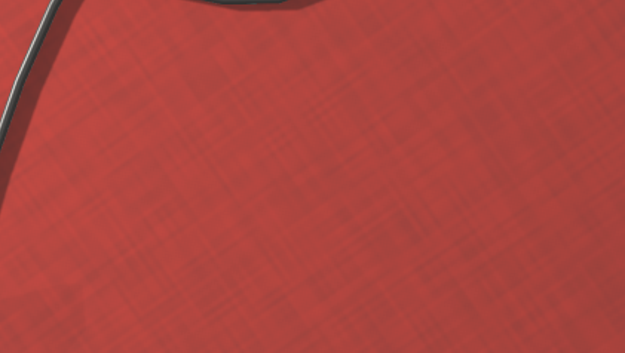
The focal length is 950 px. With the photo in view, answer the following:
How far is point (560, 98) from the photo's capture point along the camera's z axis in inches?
16.09

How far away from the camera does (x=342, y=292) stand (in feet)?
1.316

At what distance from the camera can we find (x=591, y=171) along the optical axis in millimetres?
410

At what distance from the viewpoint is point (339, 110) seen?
402 millimetres
